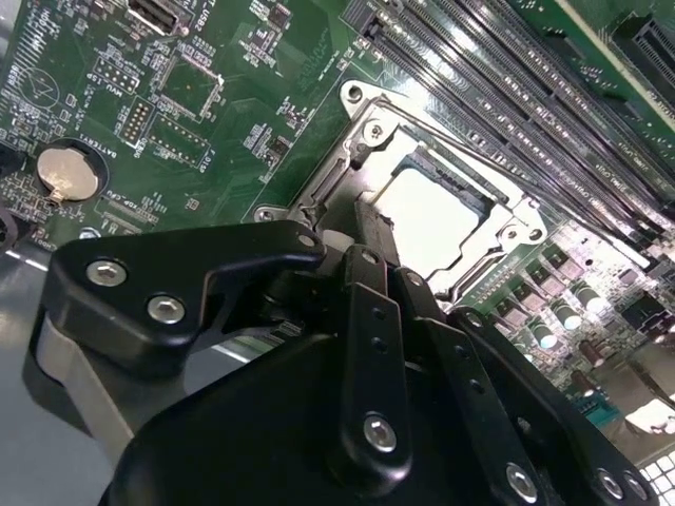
> For this image, is the camera closer to the point at 493,331 or not, when compared with the point at 485,92?
yes
> For this image, is the camera closer to the point at 551,389 or not, when compared with the cpu at 448,216?
yes
> How much distance separates the camera from the coin battery at 61,174? Reply in plain English.
Along the camera's viewing axis, the coin battery at 61,174 is 14.5 cm out.
> What's the depth to the point at 314,147? Reply in plain English.
The camera's distance to the point at 314,147 comes out to 15.1 cm.
> what depth is the point at 206,129 at
Reply in plain English.
The point at 206,129 lies at roughly 14.6 cm from the camera.
> Check whether the distance from the camera to the point at 572,122 is below 40 cm.
yes
> Roughly how far is the cpu at 448,216 from the coin battery at 61,174 in the actual scene? Reply in plain English.
The 3D distance between the cpu at 448,216 and the coin battery at 61,174 comes to 14.1 cm.
